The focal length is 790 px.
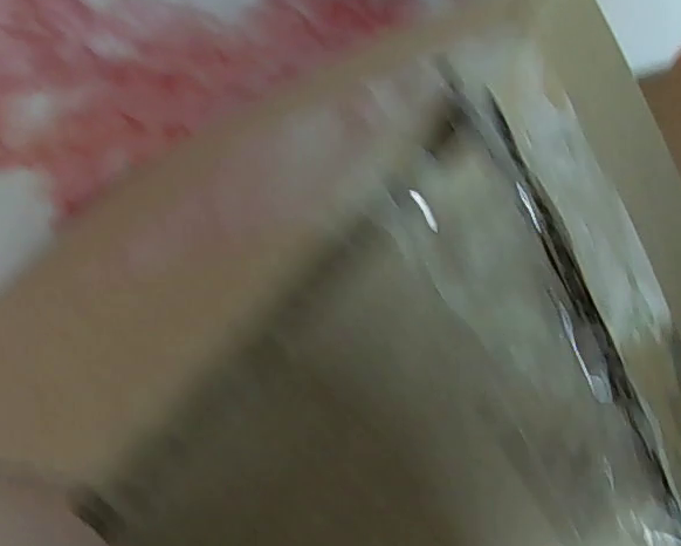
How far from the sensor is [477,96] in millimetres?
100

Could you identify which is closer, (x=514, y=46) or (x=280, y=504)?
(x=280, y=504)

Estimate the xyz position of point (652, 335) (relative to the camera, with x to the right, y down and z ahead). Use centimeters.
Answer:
(5.1, 0.9, 12.2)

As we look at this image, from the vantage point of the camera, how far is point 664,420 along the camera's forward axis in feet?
0.40

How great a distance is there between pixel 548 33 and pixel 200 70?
19.5 centimetres

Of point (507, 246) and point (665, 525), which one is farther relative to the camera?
point (665, 525)

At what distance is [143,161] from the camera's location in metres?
0.26

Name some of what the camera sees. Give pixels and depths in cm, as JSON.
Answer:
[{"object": "box", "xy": [331, 472], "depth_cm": 7.9}]

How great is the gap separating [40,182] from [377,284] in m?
0.18

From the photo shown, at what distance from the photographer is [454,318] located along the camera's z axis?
9.1 cm

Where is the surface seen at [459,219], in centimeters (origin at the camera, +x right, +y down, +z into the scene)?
(1.4, -0.6, 9.4)

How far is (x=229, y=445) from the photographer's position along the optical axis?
0.07 metres

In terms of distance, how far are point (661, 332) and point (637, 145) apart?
0.107 feet

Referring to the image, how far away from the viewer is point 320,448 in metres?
0.08

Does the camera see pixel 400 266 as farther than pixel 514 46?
No

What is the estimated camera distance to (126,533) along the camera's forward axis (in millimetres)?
65

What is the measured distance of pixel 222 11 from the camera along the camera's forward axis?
30.1cm
